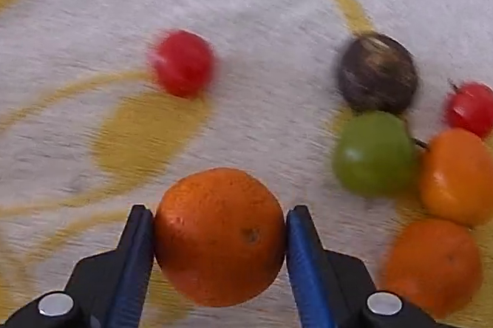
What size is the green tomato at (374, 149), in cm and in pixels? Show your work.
True span: about 3.2 cm
Edge pixels: (374, 111), (374, 196)
Span in the image = 196 - 111 = 85 px
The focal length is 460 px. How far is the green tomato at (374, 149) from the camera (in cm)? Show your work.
Depth = focal length * true span / span in the image = 460 * 3.2 / 85 = 17.3 cm
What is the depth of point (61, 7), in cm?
22.0
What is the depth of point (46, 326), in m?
0.07
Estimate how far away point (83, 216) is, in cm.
17.0
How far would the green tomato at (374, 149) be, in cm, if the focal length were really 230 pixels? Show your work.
Depth = focal length * true span / span in the image = 230 * 3.2 / 85 = 8.7 cm
